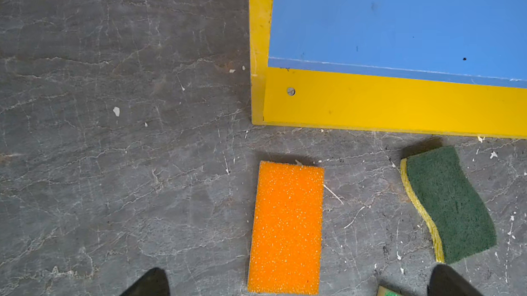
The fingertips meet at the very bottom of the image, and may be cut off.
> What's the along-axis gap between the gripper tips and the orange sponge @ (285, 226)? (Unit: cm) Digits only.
14.7
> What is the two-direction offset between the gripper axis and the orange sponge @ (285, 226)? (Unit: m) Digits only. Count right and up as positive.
[-0.014, -0.121]
